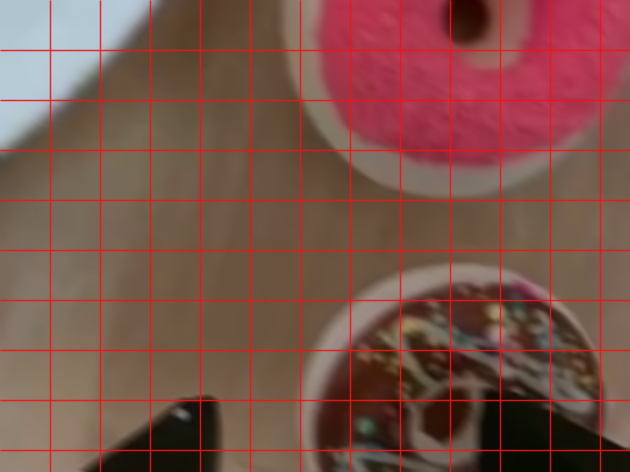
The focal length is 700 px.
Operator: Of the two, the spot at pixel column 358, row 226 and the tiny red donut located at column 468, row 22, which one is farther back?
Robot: the spot at pixel column 358, row 226
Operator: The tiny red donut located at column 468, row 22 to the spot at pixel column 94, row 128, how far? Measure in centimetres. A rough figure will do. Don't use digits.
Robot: six centimetres
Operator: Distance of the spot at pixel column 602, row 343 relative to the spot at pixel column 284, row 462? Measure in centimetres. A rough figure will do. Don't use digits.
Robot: seven centimetres
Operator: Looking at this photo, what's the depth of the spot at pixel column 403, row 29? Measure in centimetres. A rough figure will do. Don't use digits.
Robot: nine centimetres
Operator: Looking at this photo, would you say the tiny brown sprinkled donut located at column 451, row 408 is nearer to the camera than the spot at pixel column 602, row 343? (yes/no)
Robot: yes
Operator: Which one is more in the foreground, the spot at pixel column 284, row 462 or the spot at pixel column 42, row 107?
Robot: the spot at pixel column 42, row 107
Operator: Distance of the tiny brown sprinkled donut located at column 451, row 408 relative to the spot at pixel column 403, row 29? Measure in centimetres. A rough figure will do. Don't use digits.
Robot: six centimetres
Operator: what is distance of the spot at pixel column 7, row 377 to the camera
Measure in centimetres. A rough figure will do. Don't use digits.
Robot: thirteen centimetres
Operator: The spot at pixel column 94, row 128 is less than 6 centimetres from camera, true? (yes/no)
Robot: no
